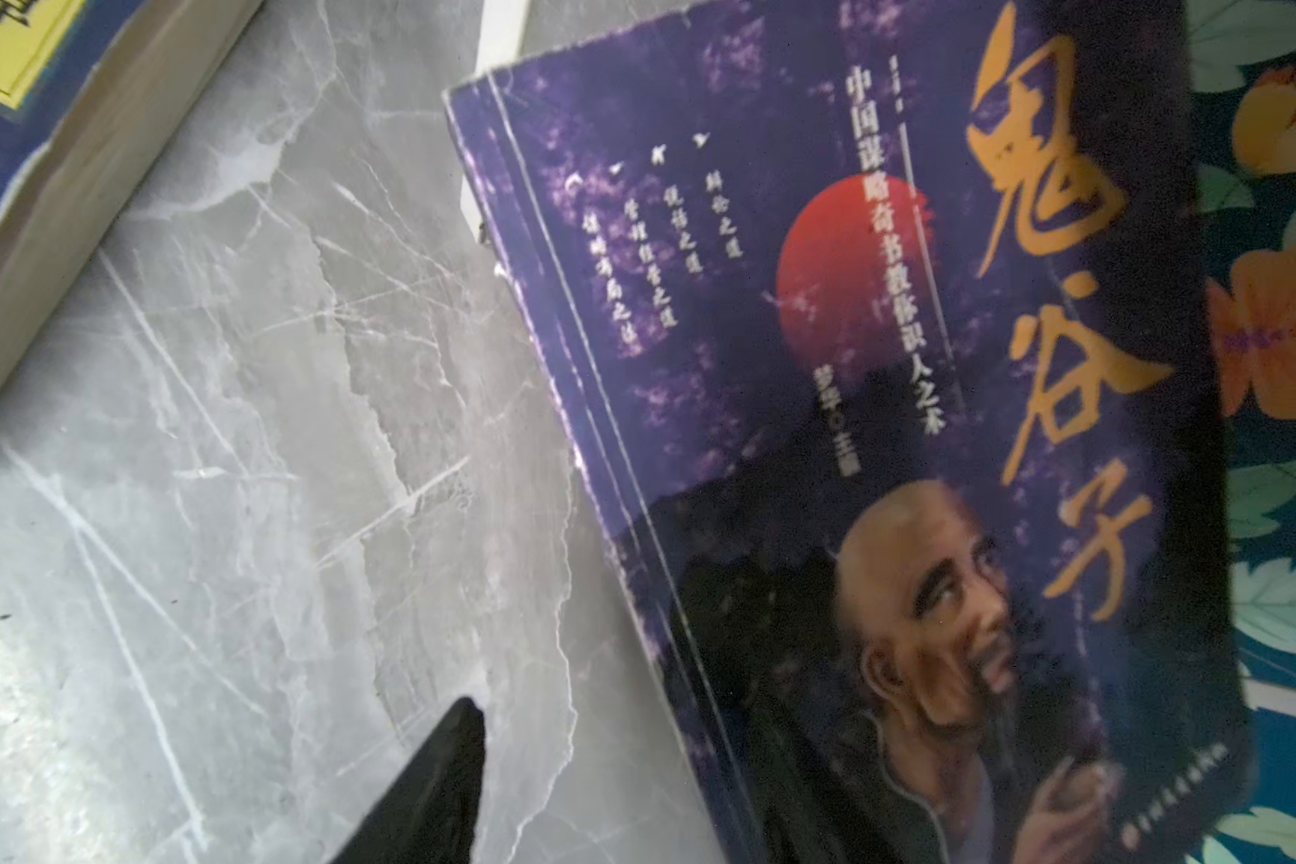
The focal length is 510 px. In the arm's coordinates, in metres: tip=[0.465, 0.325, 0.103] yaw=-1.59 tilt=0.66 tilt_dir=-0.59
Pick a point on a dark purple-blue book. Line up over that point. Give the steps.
Dark purple-blue book: at (843, 226)
Where the gripper would land: (508, 615)
Gap right in the image ≈ 0.038 m
Gap up in the image ≈ 0.087 m
Image right, in the arm's axes = (cos(yaw), sin(yaw)) = (cos(-1.59), sin(-1.59)) = (-0.019, -1.000)
Image up, in the arm's axes = (-sin(yaw), cos(yaw)) = (1.000, -0.019)
Move = gap right × image right + gap up × image up = 0.038 × (-0.019, -1.000) + 0.087 × (1.000, -0.019) = (0.086, -0.040) m
Goal = tip + move = (0.465, 0.325) + (0.086, -0.040) = (0.551, 0.285) m
Length of the move = √(0.086² + (-0.040)²) = 0.095 m
Already lined up (within 0.02 m)? 0.095 ≥ 0.02, so no
